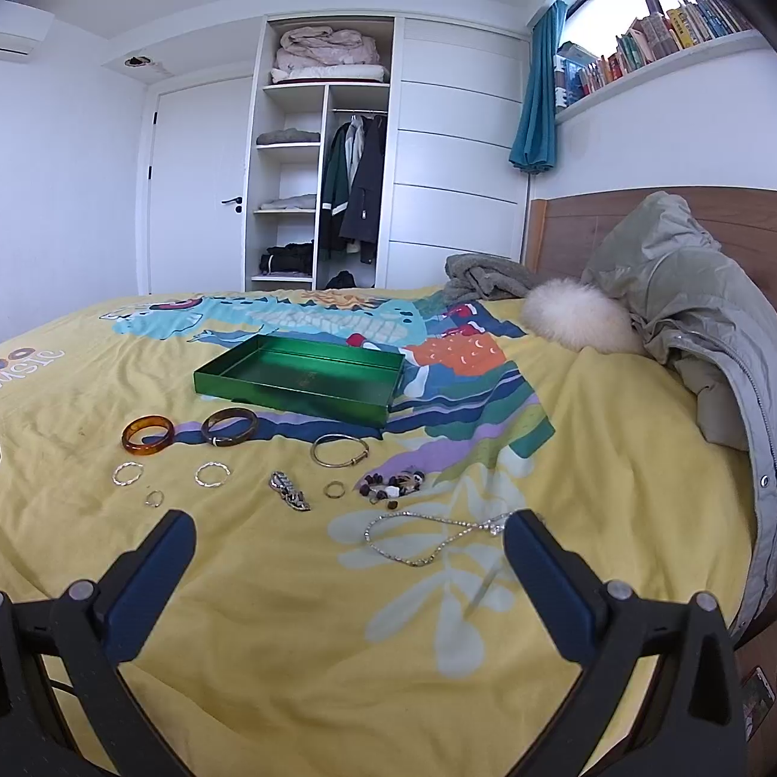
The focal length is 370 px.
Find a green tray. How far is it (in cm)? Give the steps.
Pixel: (284, 373)
Edge pixels: (215, 358), (393, 391)
Apparent size = √((393 - 215)² + (391 - 358)²) = 181 px
Actual size ≈ 31.1 cm
Depth = focal length × actual size / apparent size = 370 × 31.1 / 181 = 63.6 cm
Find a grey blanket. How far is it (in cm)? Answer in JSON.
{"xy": [476, 276], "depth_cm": 98.6}
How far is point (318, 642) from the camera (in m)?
0.219
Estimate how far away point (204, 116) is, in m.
1.873
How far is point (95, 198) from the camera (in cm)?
174.5
